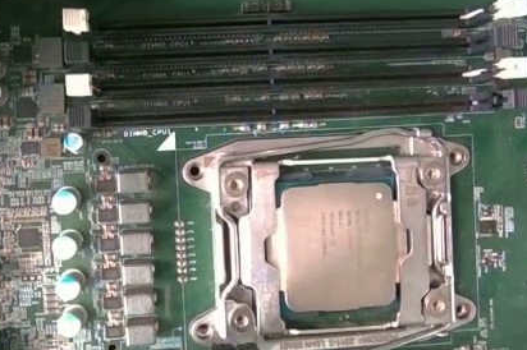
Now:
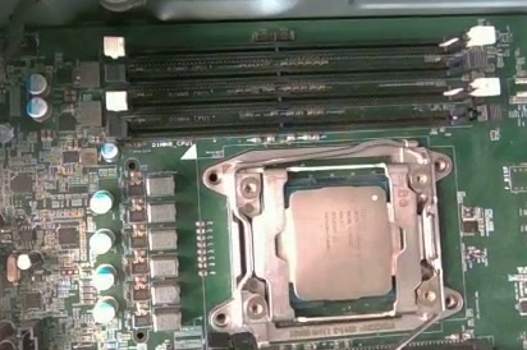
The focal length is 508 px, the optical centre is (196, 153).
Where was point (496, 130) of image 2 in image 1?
[522, 117]
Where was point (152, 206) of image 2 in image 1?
[124, 205]
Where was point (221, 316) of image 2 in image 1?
[203, 326]
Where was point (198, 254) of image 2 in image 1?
[177, 258]
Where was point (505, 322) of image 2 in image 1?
[523, 333]
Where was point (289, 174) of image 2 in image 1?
[282, 168]
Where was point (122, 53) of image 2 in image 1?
[85, 28]
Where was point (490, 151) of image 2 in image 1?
[514, 141]
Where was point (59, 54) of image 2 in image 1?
[15, 28]
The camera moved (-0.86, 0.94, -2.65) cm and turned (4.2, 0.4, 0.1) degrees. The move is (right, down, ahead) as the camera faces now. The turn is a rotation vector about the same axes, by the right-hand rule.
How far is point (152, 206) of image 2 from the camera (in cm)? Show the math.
Match in image 1: (124, 205)
Lens distortion: small
Corrected for the turn = (124, 205) rotated by (-4.2, -0.4, -0.1) degrees = (120, 243)
Shift in y = 243 - 206 = 37 px
Pixels from centre = 243 - 153 = 90 px
Depth = (focal length × move down - pixels from centre × move ahead) / shift = (508 × 0.94 - 90 × (-2.65)) / 37 = (477.52 - (-238.5)) / 37 = 716.02 / 37 = 19.4 cm
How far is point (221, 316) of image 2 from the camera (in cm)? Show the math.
Match in image 1: (203, 326)
Lens distortion: small
Corrected for the turn = (203, 326) rotated by (-4.2, -0.4, -0.1) degrees = (200, 369)
Shift in y = 369 - 316 = 53 px
Pixels from centre = 369 - 153 = 216 px
Depth = (focal length × move down - pixels from centre × move ahead) / shift = (508 × 0.94 - 216 × (-2.65)) / 53 = (477.52 - (-572.4)) / 53 = 1049.92 / 53 = 19.8 cm
